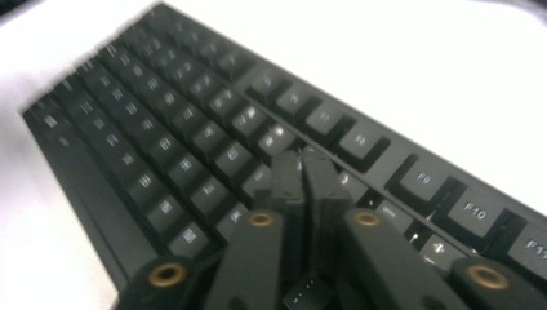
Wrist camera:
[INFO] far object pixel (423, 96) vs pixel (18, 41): pixel (18, 41)
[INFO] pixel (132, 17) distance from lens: 24.7 centimeters
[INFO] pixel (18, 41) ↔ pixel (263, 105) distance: 27.9 centimeters
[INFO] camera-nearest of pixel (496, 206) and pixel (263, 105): pixel (496, 206)
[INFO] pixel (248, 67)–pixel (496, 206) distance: 12.7 centimeters
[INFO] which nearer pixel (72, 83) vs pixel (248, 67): pixel (248, 67)
